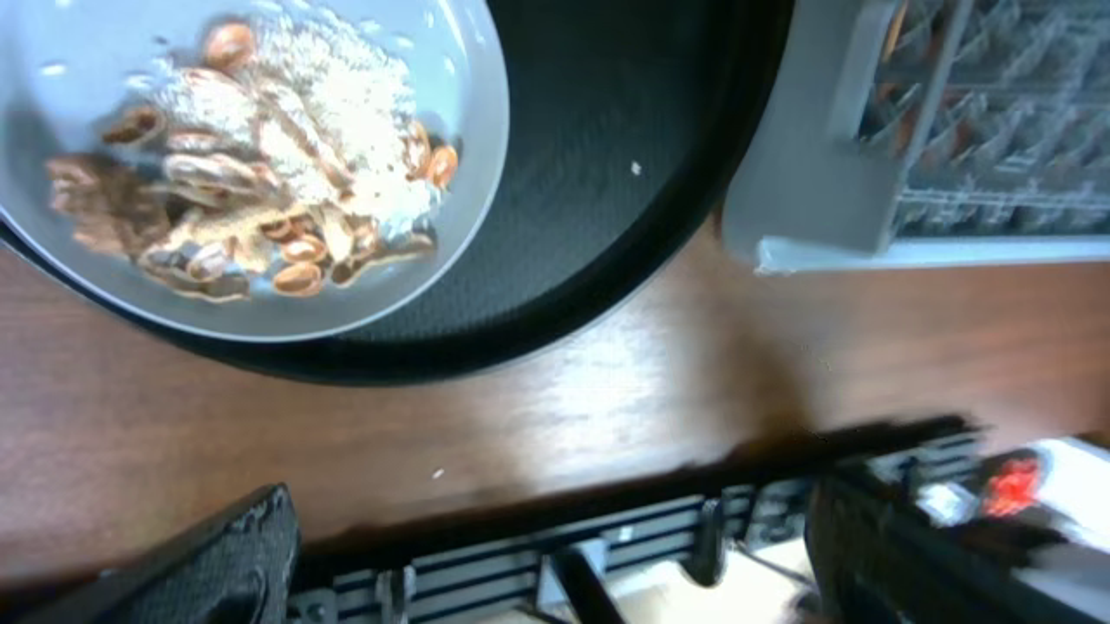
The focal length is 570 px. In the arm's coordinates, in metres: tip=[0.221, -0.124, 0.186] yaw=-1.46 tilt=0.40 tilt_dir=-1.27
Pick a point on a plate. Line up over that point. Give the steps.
Plate: pixel (71, 68)
Going straight down, the gripper lands at: (395, 243)
Gap right in the picture ~ -0.105 m
Gap up in the picture ~ 0.072 m
Picture right, in the arm's axes = (cos(yaw), sin(yaw)) = (cos(-1.46), sin(-1.46)) = (0.111, -0.994)
Picture up, in the arm's axes = (-sin(yaw), cos(yaw)) = (0.994, 0.111)
Move = gap right * picture right + gap up * picture up = -0.105 * (0.111, -0.994) + 0.072 * (0.994, 0.111) = (0.060, 0.112) m
New position = tip + move = (0.221, -0.124) + (0.060, 0.112) = (0.281, -0.012) m
Distance to move = sqrt(0.060**2 + 0.112**2) = 0.127 m
Lined up already (within 0.02 m)? 0.127 >= 0.02, so no
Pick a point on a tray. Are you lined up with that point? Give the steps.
Tray: pixel (642, 78)
Going straight down, the gripper lands at: (395, 243)
Gap right in the picture ~ 0.131 m
Gap up in the picture ~ 0.072 m
Picture right, in the arm's axes = (cos(yaw), sin(yaw)) = (cos(-1.46), sin(-1.46)) = (0.111, -0.994)
Picture up, in the arm's axes = (-sin(yaw), cos(yaw)) = (0.994, 0.111)
Move = gap right * picture right + gap up * picture up = 0.131 * (0.111, -0.994) + 0.072 * (0.994, 0.111) = (0.086, -0.122) m
New position = tip + move = (0.221, -0.124) + (0.086, -0.122) = (0.307, -0.246) m
Distance to move = sqrt(0.086**2 + (-0.122)**2) = 0.149 m
Lined up (within 0.02 m)? 0.149 >= 0.02, so no
